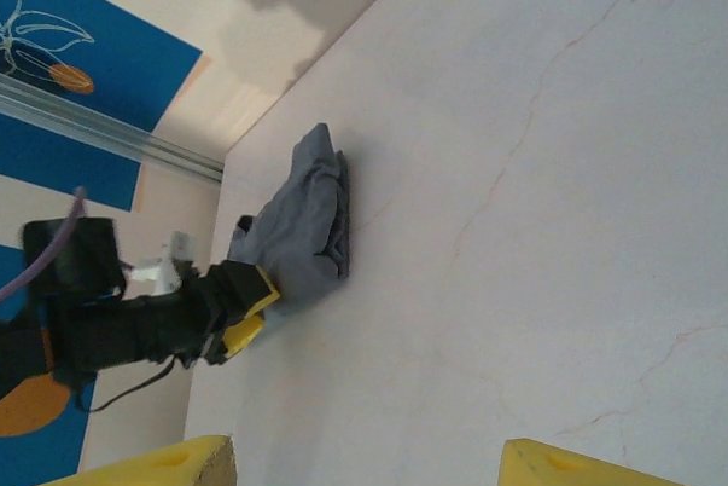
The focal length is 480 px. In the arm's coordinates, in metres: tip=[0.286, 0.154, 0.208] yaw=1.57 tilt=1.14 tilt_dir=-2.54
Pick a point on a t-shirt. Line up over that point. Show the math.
T-shirt: at (312, 224)
Where the gripper would land: (713, 473)
Offset right in the image ≈ -0.267 m
Offset up in the image ≈ 0.226 m
Image right, in the arm's axes = (cos(yaw), sin(yaw)) = (cos(1.57), sin(1.57)) = (0.001, 1.000)
Image up, in the arm's axes = (-sin(yaw), cos(yaw)) = (-1.000, 0.001)
Move = offset right × image right + offset up × image up = -0.267 × (0.001, 1.000) + 0.226 × (-1.000, 0.001) = (-0.226, -0.267) m
Goal = tip + move = (0.286, 0.154) + (-0.226, -0.267) = (0.060, -0.113) m
Length of the move = √((-0.226)² + (-0.267)²) = 0.350 m
Lined up already (within 0.02 m)? 0.350 ≥ 0.02, so no
